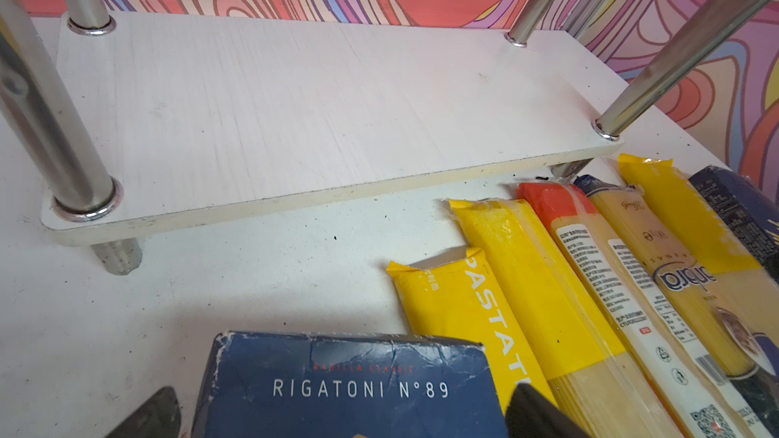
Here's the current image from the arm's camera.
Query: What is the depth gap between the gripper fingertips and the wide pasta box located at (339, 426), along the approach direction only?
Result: 1.2 inches
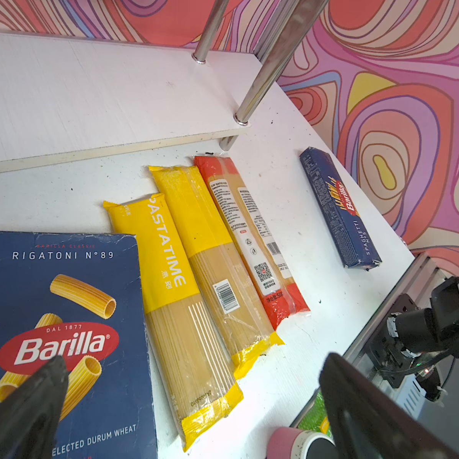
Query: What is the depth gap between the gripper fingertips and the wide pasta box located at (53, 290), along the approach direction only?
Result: 4.7 inches
